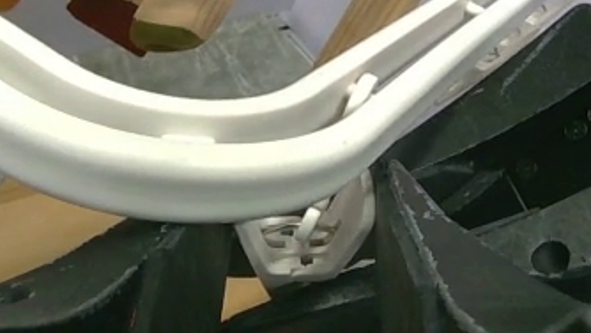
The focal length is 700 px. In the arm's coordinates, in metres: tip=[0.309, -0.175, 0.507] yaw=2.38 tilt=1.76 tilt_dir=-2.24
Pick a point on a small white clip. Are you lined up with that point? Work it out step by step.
Small white clip: at (308, 247)
Where the gripper would land if lowered straight down: (304, 170)
Offset right in the image ≈ 0.011 m
Offset up in the image ≈ -0.002 m
Image right, in the arm's axes = (cos(yaw), sin(yaw)) = (cos(2.38), sin(2.38)) = (-0.724, 0.690)
Image up, in the arm's axes = (-sin(yaw), cos(yaw)) = (-0.690, -0.724)
Move = offset right × image right + offset up × image up = 0.011 × (-0.724, 0.690) + (-0.002) × (-0.690, -0.724) = (-0.007, 0.009) m
New position = tip + move = (0.309, -0.175) + (-0.007, 0.009) = (0.302, -0.166) m
Distance to move = √((-0.007)² + 0.009²) = 0.011 m
Lined up (within 0.02 m)? 0.011 < 0.02, so yes
